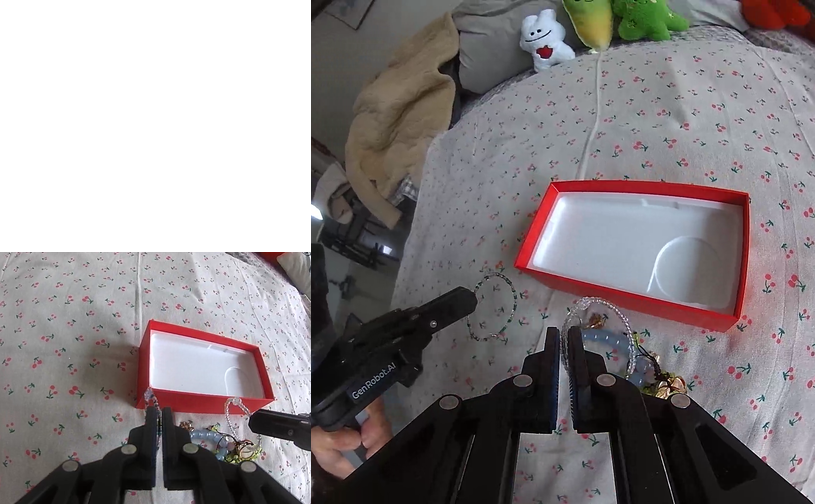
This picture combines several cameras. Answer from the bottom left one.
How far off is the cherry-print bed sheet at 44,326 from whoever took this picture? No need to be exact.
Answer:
Around 22 centimetres
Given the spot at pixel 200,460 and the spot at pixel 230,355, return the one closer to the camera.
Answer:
The spot at pixel 200,460
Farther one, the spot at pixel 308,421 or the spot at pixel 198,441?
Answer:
The spot at pixel 198,441
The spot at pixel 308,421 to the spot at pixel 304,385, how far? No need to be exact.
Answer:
Around 30 centimetres
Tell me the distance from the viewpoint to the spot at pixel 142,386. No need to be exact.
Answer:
Around 20 centimetres
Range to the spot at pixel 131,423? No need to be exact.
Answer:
Around 21 centimetres
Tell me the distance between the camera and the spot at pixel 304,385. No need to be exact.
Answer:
Around 34 centimetres
